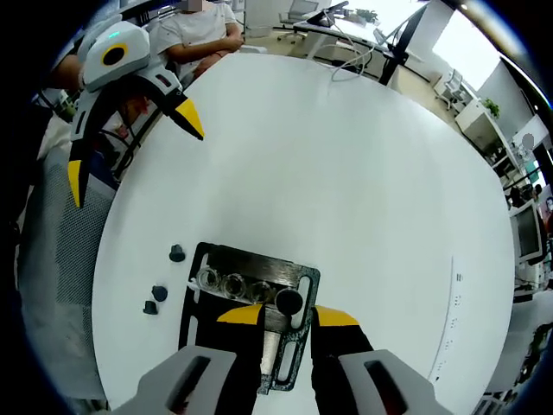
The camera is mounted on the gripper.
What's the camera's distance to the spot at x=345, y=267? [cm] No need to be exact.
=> 20cm
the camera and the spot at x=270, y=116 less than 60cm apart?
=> yes
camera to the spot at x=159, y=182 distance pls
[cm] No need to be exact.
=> 21cm
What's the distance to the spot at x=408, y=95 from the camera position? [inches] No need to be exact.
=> 77in
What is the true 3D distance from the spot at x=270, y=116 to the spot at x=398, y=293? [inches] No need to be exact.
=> 13in
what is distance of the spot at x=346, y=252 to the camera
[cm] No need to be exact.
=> 20cm
